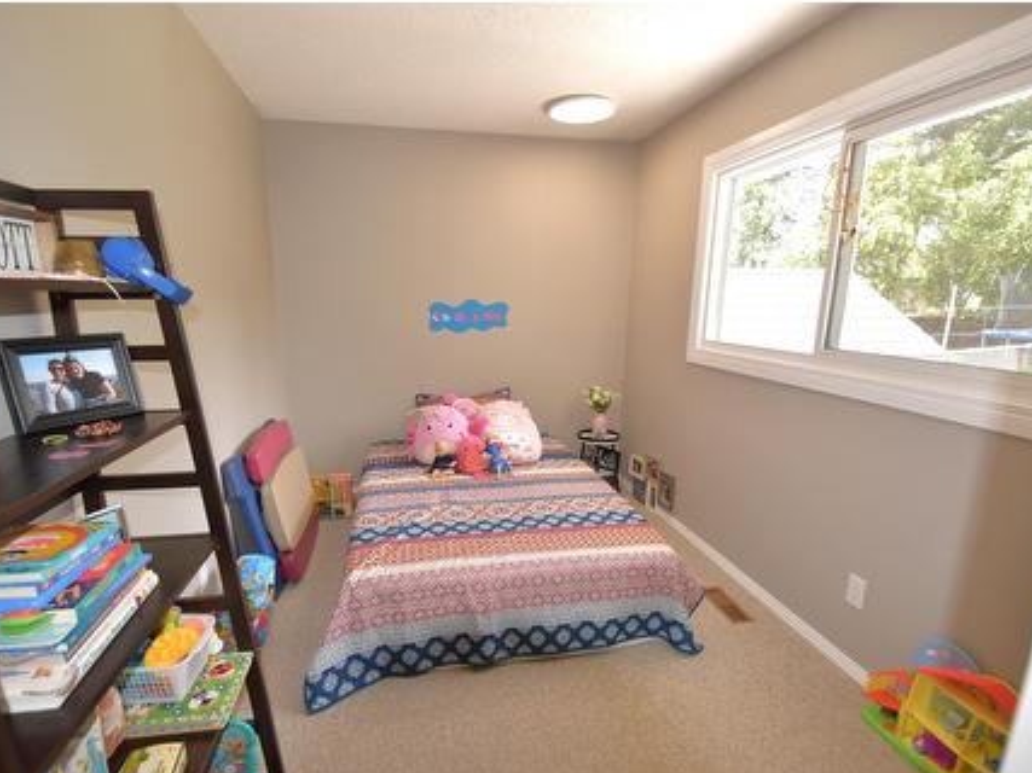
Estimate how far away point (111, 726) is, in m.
0.97
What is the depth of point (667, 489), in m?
3.05
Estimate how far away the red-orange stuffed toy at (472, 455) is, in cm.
261.1
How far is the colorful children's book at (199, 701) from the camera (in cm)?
106.0
